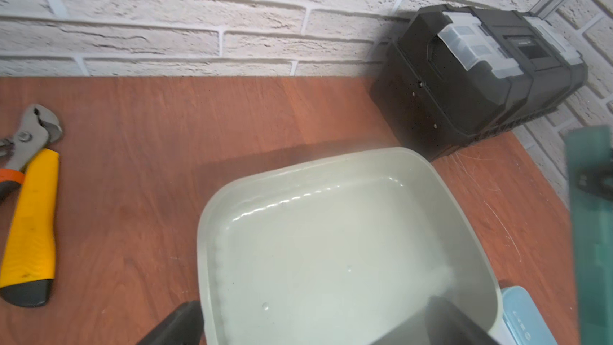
<question>If we only count the gripper's forward direction, how far is the yellow handle from the fingertips in inches? Just the number.</question>
<answer>6.0</answer>
<question>With respect to the gripper, is the yellow handle located on the left or on the right?</question>
<answer>left</answer>
